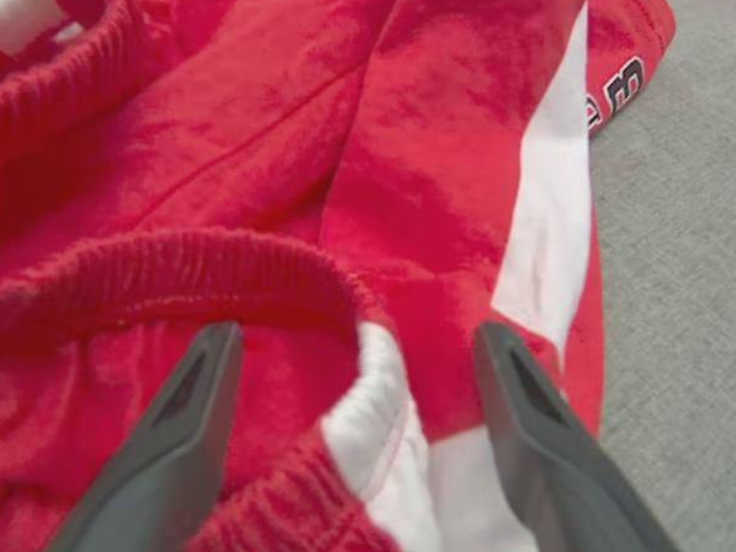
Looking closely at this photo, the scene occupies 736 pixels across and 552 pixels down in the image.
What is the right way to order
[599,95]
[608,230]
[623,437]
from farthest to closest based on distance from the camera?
[599,95] → [608,230] → [623,437]

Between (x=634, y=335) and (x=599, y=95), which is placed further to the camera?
(x=599, y=95)

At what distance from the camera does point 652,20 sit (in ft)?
0.791

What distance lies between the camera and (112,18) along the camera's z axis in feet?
0.485

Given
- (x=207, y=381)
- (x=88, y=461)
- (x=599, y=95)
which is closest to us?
(x=207, y=381)

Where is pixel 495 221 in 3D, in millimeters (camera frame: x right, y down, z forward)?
(31, -13, 151)

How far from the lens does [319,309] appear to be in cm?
12.4

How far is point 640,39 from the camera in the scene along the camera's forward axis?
23.4 centimetres

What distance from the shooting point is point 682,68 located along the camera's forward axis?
274mm

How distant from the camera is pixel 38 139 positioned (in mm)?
141

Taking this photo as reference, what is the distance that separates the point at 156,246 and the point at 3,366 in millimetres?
36

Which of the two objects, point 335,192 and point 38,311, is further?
point 335,192

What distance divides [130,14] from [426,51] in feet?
0.246

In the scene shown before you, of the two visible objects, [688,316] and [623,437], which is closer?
[623,437]

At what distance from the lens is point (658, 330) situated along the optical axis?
0.165 m

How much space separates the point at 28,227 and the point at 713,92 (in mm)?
263

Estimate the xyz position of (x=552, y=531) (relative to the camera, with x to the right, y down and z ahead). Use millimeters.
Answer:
(22, 31, 70)

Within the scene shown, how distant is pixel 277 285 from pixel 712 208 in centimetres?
16.0

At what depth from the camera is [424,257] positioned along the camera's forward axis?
14.8 cm

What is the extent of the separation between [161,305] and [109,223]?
0.096 feet

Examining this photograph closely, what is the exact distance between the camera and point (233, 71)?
0.532 ft

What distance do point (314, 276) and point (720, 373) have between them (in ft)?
0.372

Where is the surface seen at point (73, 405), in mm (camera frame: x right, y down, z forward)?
(-55, 24, 113)
